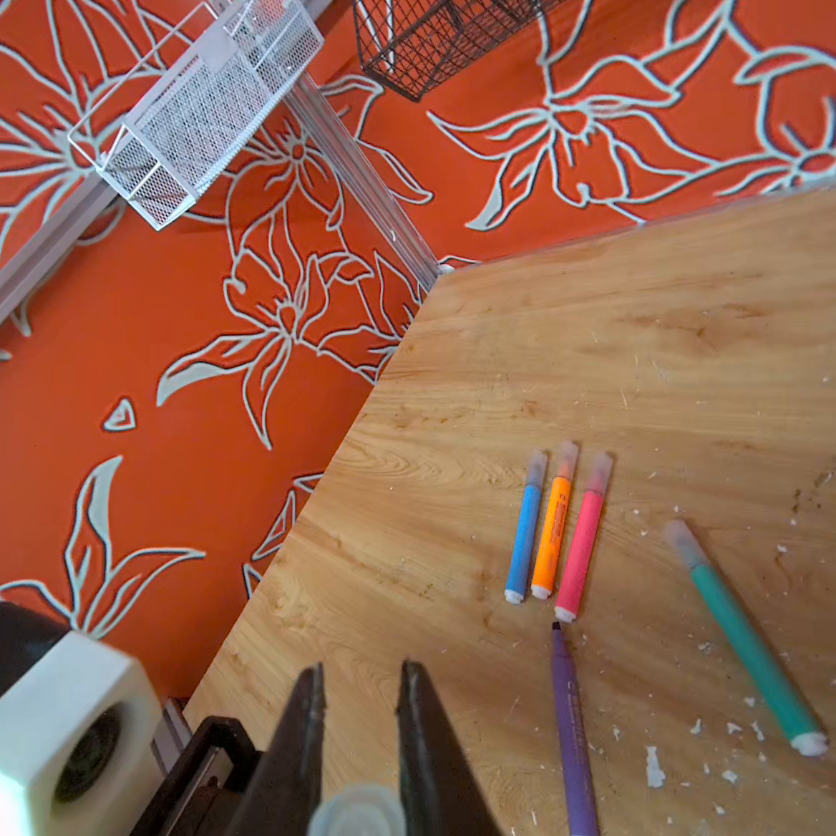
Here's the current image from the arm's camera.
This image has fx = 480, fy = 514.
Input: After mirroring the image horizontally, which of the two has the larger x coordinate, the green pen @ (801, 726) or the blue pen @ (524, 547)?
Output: The blue pen
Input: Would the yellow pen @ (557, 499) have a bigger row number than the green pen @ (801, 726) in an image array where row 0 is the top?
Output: No
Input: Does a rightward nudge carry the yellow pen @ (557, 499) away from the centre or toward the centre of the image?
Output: Away from the centre
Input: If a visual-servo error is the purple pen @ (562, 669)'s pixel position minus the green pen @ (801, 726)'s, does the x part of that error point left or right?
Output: Left
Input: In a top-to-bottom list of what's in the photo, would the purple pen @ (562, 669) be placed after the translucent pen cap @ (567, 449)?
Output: Yes
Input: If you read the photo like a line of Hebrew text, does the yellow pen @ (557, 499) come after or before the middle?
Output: Before
